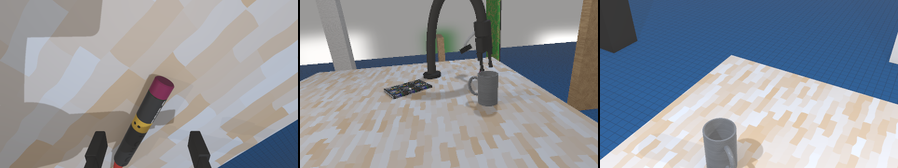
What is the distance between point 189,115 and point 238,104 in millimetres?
55

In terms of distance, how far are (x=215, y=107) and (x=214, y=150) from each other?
0.076 meters

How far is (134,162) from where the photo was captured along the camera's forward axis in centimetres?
18.3

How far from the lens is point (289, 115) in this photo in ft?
0.572

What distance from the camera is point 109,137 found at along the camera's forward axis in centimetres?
15.7

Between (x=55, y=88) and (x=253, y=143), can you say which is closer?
(x=55, y=88)

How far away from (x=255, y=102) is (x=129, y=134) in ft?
0.460

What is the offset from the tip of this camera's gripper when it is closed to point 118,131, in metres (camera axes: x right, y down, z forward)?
(-0.031, 0.005, 0.032)

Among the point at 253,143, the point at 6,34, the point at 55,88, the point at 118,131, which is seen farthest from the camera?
the point at 253,143

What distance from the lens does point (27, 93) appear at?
120 mm

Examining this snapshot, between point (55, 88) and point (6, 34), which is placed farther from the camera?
point (55, 88)

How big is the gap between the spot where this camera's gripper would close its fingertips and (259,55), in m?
0.125

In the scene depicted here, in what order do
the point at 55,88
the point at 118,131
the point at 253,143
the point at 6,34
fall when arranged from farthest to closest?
the point at 253,143, the point at 118,131, the point at 55,88, the point at 6,34

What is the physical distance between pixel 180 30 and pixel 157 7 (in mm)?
24

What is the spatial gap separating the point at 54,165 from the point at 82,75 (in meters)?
0.127

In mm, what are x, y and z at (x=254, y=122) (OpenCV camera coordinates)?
(128, 47, 173)

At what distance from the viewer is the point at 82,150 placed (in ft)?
0.531

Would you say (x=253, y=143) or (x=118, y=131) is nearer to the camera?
(x=118, y=131)

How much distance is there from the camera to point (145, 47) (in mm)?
113

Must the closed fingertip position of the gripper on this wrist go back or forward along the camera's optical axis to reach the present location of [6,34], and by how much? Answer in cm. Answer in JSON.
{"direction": "back", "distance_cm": 2.5}

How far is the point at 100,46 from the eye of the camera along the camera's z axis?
0.109m

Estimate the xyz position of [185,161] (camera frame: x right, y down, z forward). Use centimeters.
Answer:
(4.9, 10.6, 19.5)

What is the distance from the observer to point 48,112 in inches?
5.20

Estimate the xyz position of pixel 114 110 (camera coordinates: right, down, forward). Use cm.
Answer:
(-3.4, 2.6, 14.0)

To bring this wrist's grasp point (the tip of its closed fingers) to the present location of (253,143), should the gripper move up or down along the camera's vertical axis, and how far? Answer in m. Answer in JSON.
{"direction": "down", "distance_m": 0.035}

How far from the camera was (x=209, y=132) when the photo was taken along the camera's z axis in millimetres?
172

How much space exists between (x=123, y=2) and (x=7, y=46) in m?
0.089
